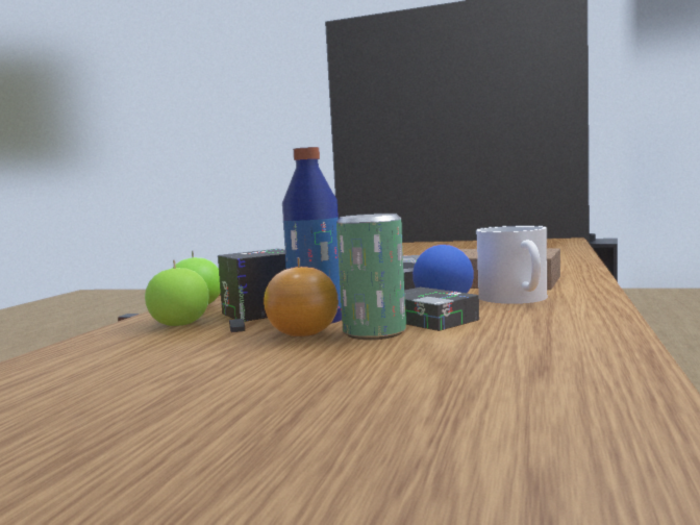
Input: Find how much deeper the box seen at (440, 308) is than pixel (380, 393) in this image. Use mm.
Output: Subtracting the depth of pixel (380, 393) from that of the box seen at (440, 308) gives 174 millimetres.
Input: What's the depth of the can seen at (371, 276) in this frame? Use mm.
Output: In camera coordinates, the can seen at (371, 276) has a depth of 590 millimetres.
Input: So is pixel (454, 90) further from the camera than 2000 millimetres, would you say? Yes or no?
Output: no
Input: Work out how far the mug seen at (511, 265) is from the camera's viewpoint. Use mm.
Output: Measured from the camera, the mug seen at (511, 265) is 735 millimetres away.
Input: Is the separation between the bottle seen at (311, 219) and the camera under 490 millimetres? Yes or no?
Output: no
